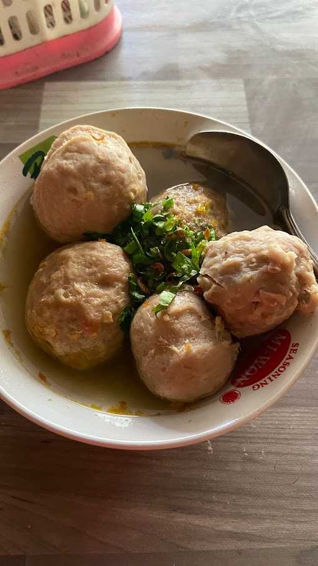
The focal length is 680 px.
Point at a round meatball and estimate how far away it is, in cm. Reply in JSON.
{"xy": [79, 303], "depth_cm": 32.1}
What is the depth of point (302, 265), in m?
0.30
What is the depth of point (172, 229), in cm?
34.6
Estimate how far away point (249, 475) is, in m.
0.33
